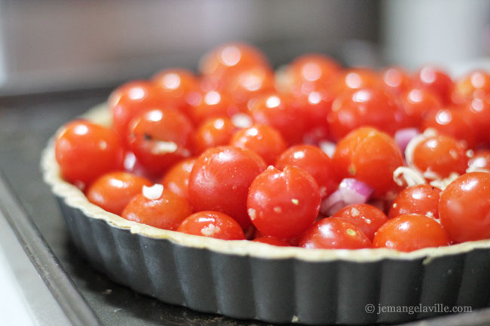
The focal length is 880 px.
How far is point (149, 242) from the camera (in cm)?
29.3
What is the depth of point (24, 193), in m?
0.395
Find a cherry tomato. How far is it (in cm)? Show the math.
Pixel: (225, 181)
Opposite edges: (208, 209), (242, 148)
Size in pixels = sqrt((242 - 208)**2 + (209 - 148)**2) = 70 px
True size ~ 2.4 cm
Depth = focal length * true size / size in pixels = 880 * 2.4 / 70 = 30.2 cm
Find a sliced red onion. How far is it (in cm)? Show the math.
Pixel: (346, 196)
Opposite edges: (320, 209), (367, 185)
Size in pixels = sqrt((367 - 320)**2 + (209 - 185)**2) = 53 px
True size ~ 1.9 cm
Depth = focal length * true size / size in pixels = 880 * 1.9 / 53 = 31.5 cm
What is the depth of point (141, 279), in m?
0.304
